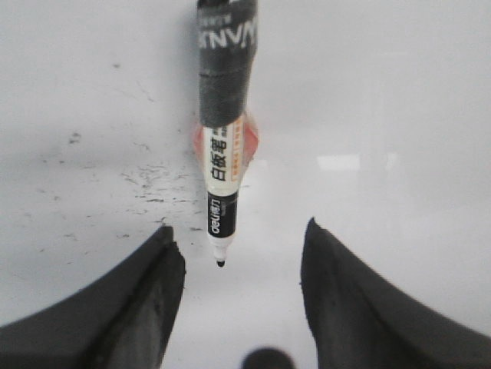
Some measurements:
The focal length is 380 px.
Input: Find the left/right offset of the marker at [227, 22] relative to the tips of the gripper.
Output: Maybe 0.2 in to the left.
Input: fingertips to the marker at [227, 22], forward component along the gripper's pointing direction only?
Output: The marker at [227, 22] is 1.0 in ahead.
Input: How far should the fingers shift up or down, in the wrist frame, to be in line with the marker at [227, 22]?
Output: Roughly 2.9 in up.
